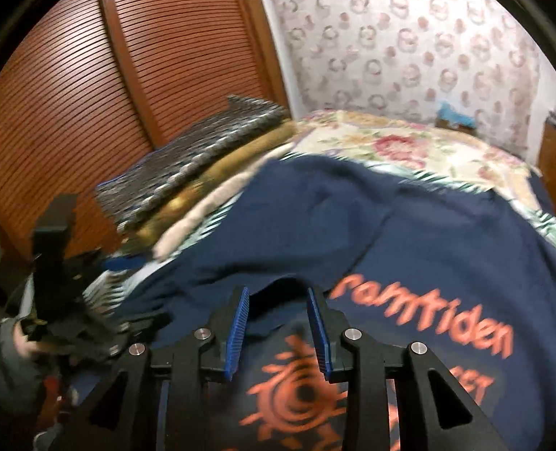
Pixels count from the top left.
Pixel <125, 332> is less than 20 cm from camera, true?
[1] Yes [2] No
1

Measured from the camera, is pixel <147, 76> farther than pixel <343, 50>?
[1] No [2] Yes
1

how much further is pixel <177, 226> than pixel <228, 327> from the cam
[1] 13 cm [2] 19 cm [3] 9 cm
1

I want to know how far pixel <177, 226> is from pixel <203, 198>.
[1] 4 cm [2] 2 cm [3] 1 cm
1

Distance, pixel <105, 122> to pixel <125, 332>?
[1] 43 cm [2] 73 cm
2

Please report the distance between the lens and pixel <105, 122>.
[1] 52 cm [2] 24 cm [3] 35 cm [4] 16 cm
1

